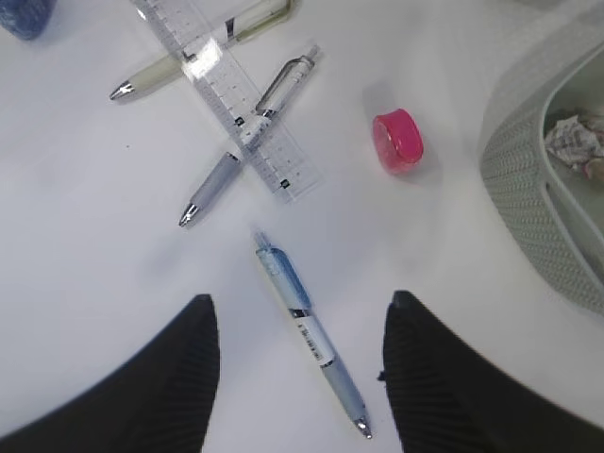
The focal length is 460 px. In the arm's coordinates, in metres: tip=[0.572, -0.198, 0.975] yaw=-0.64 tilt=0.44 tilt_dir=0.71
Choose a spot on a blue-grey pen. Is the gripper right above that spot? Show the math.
Blue-grey pen: pixel (274, 259)
Going straight down, the gripper lands at: (266, 248)
Error right in the image ~ 0.005 m
Error up in the image ~ -0.006 m
Image right, in the arm's axes = (cos(yaw), sin(yaw)) = (cos(-0.64), sin(-0.64)) = (0.802, -0.597)
Image up, in the arm's axes = (-sin(yaw), cos(yaw)) = (0.597, 0.802)
Move = error right * image right + error up * image up = 0.005 * (0.802, -0.597) + (-0.006) * (0.597, 0.802) = (0.000, -0.008) m
Target = tip + move = (0.572, -0.198) + (0.000, -0.008) = (0.572, -0.206) m
Distance to move = sqrt(0.000**2 + (-0.008)**2) = 0.008 m
Lined up (within 0.02 m)? 0.008 < 0.02, so yes
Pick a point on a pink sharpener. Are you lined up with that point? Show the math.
Pink sharpener: pixel (397, 137)
Going straight down, the gripper lands at: (266, 248)
Error right in the image ~ 0.079 m
Error up in the image ~ 0.069 m
Image right, in the arm's axes = (cos(yaw), sin(yaw)) = (cos(-0.64), sin(-0.64)) = (0.802, -0.597)
Image up, in the arm's axes = (-sin(yaw), cos(yaw)) = (0.597, 0.802)
Move = error right * image right + error up * image up = 0.079 * (0.802, -0.597) + 0.069 * (0.597, 0.802) = (0.105, 0.008) m
Target = tip + move = (0.572, -0.198) + (0.105, 0.008) = (0.677, -0.190) m
Distance to move = sqrt(0.105**2 + 0.008**2) = 0.105 m
Lined up (within 0.02 m)? 0.105 >= 0.02, so no
